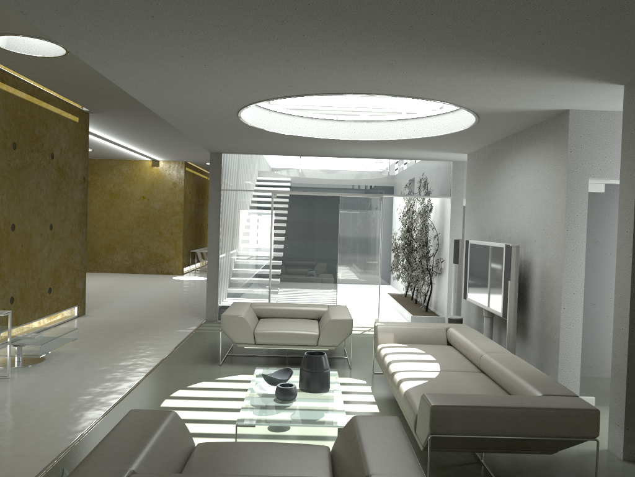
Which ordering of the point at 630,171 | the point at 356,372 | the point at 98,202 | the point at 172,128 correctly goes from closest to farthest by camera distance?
the point at 630,171, the point at 356,372, the point at 172,128, the point at 98,202

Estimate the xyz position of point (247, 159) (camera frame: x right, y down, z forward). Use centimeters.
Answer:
(-113, -126, 882)

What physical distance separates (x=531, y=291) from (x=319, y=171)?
13.8 ft

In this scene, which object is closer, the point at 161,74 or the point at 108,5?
the point at 108,5

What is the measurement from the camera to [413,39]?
10.5ft

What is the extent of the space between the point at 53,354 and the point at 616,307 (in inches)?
230

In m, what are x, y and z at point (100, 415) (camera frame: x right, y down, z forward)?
(-1.76, 1.44, 4.47)

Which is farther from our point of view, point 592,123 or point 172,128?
point 172,128

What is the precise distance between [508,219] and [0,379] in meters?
5.59

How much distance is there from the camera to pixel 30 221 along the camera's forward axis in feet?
23.6

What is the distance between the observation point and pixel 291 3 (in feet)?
8.95

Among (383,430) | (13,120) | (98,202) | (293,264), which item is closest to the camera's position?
(383,430)

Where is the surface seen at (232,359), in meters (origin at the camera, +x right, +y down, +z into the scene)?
(-0.99, 1.41, 6.44)

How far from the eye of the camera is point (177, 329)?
8.09 meters

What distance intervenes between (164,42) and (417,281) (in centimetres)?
707

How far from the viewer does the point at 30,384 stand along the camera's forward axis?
524 centimetres

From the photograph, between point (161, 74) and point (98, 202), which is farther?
point (98, 202)

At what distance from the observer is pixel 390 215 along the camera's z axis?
15001 mm

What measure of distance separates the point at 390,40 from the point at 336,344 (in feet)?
12.3

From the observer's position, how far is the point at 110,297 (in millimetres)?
11151

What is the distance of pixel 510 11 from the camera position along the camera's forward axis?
9.00 feet

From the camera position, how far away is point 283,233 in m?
8.81

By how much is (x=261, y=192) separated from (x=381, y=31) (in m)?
5.89
